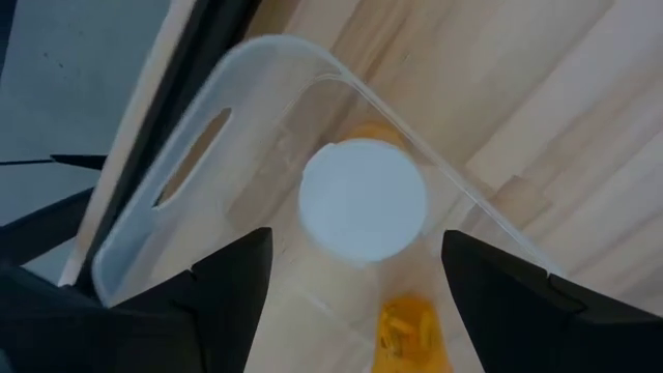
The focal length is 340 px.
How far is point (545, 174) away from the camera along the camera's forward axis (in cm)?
16.8

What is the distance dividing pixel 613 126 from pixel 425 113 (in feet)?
0.285

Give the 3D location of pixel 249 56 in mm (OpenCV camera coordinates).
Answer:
(-44, -69, 171)

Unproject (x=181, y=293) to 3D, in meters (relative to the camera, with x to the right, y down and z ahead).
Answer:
(-0.029, 0.020, 0.064)

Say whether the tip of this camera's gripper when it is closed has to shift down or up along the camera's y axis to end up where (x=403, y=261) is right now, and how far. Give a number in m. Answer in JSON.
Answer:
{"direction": "down", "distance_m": 0.023}

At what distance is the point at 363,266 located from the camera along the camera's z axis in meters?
0.205

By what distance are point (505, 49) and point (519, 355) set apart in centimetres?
13.4

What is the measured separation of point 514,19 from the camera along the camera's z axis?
0.481 feet

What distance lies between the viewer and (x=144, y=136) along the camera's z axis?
0.179m

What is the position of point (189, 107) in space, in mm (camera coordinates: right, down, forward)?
(-75, -43, 172)

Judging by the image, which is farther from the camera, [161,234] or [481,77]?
[161,234]

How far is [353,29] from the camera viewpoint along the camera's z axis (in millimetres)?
159

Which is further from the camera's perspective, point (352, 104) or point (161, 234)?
point (161, 234)

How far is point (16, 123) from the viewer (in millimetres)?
1204

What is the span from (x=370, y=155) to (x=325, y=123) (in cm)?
7.3

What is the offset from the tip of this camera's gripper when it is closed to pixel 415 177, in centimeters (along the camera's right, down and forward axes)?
(1.7, -2.3, 0.2)

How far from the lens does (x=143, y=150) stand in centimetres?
18.3

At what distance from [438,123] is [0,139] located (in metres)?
1.692

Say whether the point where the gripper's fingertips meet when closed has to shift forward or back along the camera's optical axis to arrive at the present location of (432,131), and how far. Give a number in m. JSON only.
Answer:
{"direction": "forward", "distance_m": 0.060}

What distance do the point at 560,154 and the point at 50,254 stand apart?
0.354 m

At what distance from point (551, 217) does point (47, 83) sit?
1.490m

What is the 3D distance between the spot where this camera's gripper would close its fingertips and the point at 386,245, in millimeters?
12

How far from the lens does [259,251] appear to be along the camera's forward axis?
0.294ft

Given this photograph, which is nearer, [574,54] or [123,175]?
[574,54]

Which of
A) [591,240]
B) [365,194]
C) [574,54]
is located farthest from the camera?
[591,240]

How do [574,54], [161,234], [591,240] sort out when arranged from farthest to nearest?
[161,234]
[591,240]
[574,54]

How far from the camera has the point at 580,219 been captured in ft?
0.568
